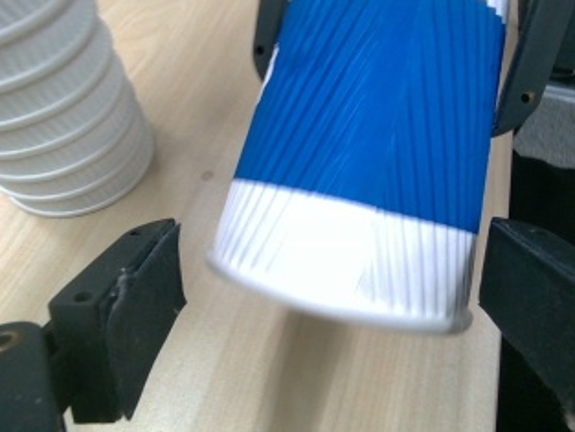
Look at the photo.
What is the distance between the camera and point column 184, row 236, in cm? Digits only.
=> 19
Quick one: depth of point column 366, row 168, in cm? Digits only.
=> 9
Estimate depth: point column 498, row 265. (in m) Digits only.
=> 0.08
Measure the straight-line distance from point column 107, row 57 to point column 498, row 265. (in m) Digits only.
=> 0.16
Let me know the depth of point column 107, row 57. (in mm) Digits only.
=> 162
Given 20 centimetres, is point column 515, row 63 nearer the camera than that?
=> Yes
